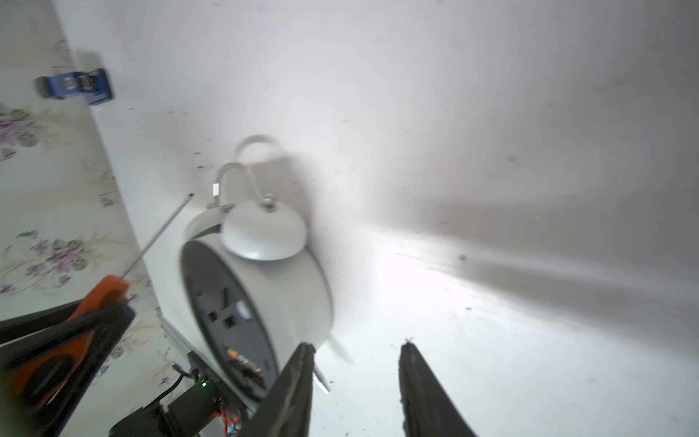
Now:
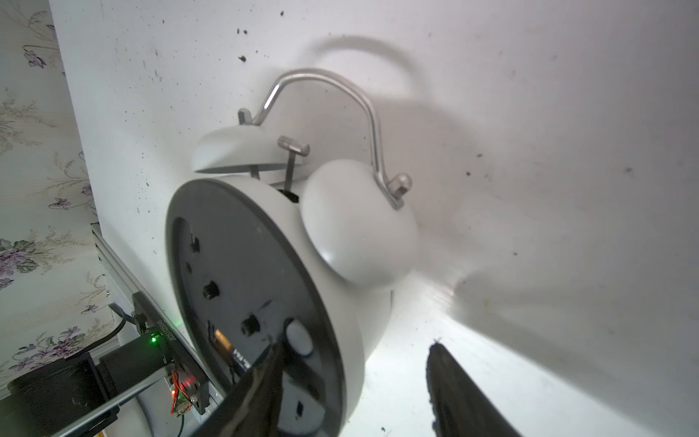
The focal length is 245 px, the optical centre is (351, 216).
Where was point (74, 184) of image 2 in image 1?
[140, 281]
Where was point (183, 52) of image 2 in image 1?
[176, 172]
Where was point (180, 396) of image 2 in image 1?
[230, 429]
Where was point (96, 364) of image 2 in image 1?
[166, 411]
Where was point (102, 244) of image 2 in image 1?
[165, 323]
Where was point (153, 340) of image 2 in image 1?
[204, 384]
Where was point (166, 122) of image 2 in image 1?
[178, 216]
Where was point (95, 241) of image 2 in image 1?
[160, 322]
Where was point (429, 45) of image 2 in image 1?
[262, 138]
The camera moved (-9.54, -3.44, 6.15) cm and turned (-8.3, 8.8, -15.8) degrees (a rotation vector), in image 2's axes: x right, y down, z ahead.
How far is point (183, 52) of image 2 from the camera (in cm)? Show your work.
Match in image 1: (176, 172)
Lens distortion: small, but non-square pixels can throw off triangulation
Depth: about 17.6 cm
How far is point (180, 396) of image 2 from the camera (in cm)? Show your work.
Match in image 1: (230, 429)
Lens distortion: small, but non-square pixels can throw off triangulation
Depth: about 33.8 cm
